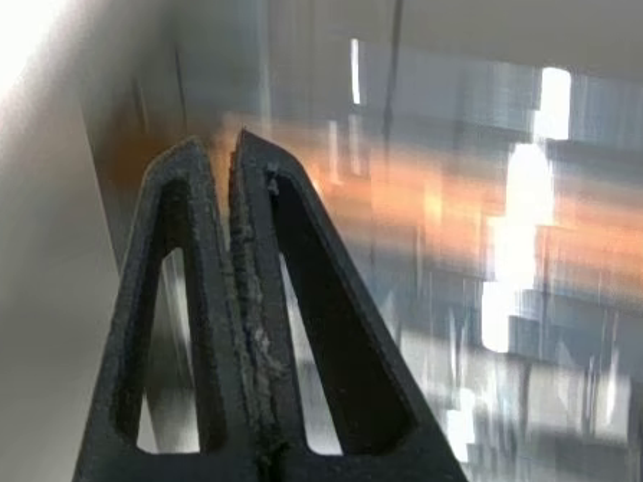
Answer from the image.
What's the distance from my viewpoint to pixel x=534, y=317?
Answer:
about 59.2 centimetres
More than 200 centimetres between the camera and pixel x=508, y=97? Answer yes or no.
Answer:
no
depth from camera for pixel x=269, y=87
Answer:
about 70.1 centimetres
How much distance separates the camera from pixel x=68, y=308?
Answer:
about 34.9 centimetres
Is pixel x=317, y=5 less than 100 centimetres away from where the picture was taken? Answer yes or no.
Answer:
yes
